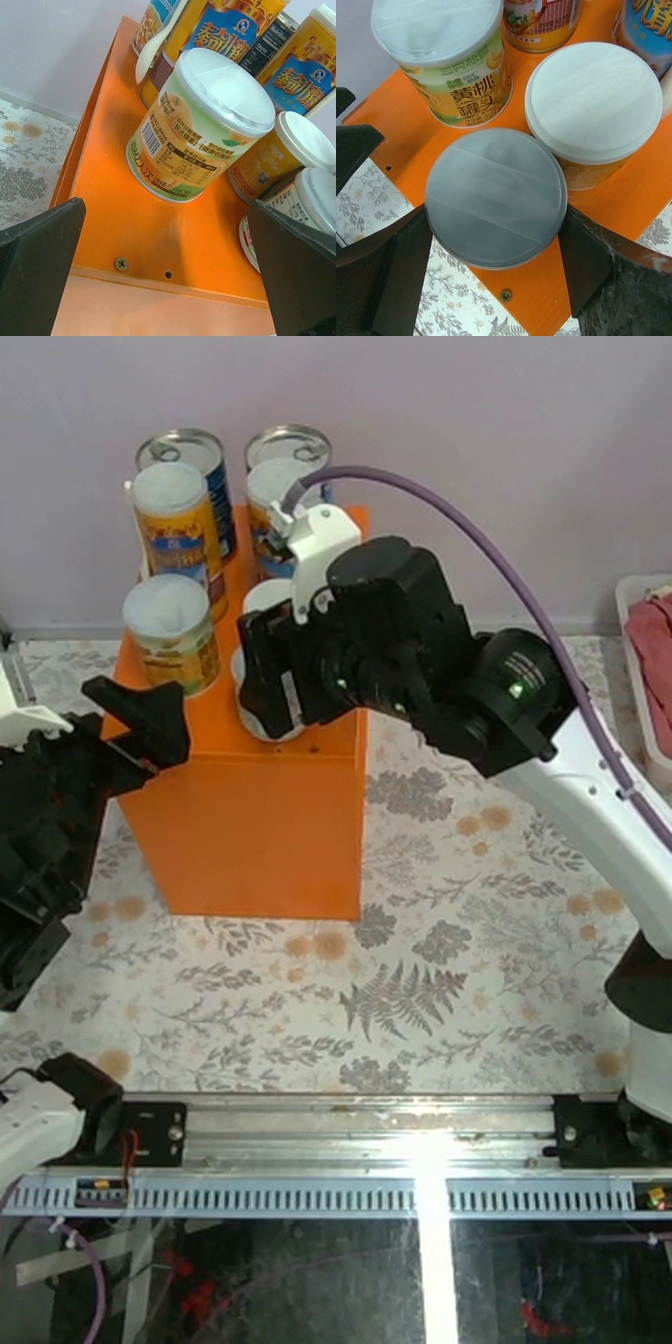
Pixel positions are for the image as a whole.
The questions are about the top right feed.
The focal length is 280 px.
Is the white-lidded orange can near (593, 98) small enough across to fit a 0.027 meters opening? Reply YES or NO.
NO
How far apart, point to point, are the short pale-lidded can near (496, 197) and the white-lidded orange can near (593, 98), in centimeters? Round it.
roughly 7 centimeters
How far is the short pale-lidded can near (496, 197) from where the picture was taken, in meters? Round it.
roughly 0.12 meters
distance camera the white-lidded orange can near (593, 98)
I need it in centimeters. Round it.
roughly 13 centimeters
